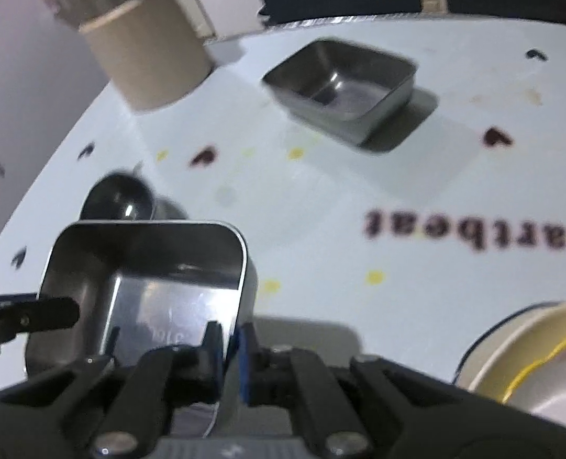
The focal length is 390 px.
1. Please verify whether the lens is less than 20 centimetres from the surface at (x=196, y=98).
no
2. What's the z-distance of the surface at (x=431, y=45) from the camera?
40.8 centimetres
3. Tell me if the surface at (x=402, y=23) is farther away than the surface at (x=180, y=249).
yes
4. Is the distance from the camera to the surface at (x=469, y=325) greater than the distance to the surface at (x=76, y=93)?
no
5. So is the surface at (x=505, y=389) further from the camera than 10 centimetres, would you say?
yes
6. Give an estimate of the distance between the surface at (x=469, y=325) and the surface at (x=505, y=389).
6.0 centimetres
